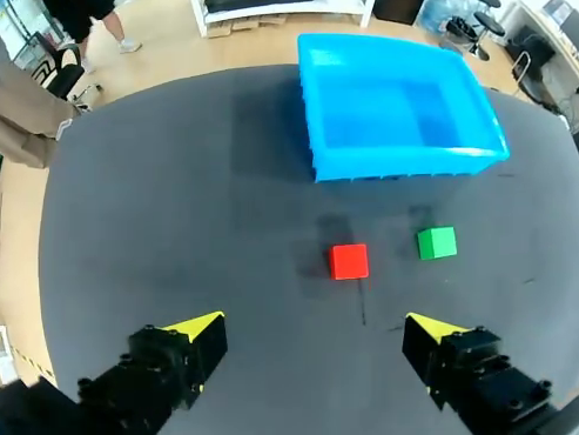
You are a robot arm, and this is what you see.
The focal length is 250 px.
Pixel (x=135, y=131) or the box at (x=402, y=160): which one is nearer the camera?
the box at (x=402, y=160)
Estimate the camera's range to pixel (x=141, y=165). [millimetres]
266 millimetres
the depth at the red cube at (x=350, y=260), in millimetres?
209 millimetres
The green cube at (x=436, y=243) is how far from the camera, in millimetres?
208 millimetres
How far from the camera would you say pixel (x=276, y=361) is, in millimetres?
212 millimetres
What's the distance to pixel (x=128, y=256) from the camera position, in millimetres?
236 millimetres
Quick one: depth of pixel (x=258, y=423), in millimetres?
194 millimetres
